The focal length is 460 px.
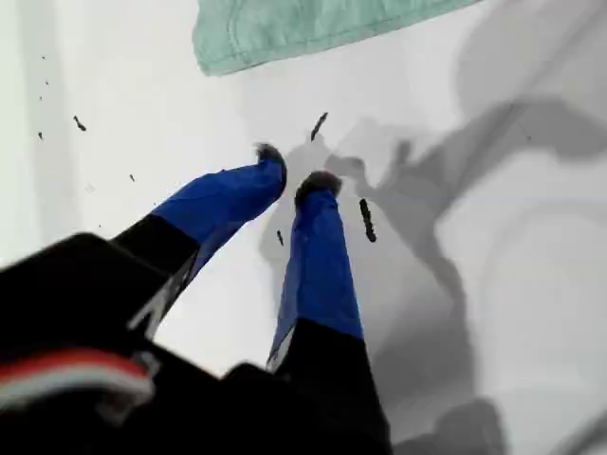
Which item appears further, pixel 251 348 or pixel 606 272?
pixel 251 348

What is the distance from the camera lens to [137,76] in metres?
0.23

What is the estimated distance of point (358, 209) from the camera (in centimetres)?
18.5

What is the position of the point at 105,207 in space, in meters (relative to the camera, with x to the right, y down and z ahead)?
(-0.107, -0.012, 0.256)

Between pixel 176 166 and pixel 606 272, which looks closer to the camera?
pixel 606 272

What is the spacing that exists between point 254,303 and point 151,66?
0.407 feet

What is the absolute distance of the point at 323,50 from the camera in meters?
0.18

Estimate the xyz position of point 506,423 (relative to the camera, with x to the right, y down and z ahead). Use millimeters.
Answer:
(76, 72, 174)

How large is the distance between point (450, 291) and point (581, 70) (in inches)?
3.30

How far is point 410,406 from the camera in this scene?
19.0 centimetres

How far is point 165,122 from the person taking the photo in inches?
8.89

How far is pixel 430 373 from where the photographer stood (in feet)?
0.60

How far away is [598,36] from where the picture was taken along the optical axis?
14.1 cm

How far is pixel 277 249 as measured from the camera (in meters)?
0.21

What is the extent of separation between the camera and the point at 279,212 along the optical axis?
20.5cm

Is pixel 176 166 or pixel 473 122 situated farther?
pixel 176 166

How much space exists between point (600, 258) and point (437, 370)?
0.07 m

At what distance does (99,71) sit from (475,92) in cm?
18.7

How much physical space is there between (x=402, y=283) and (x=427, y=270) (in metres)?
0.01

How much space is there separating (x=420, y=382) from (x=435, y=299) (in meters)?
0.04

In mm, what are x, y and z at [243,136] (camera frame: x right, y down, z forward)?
(-25, -41, 205)
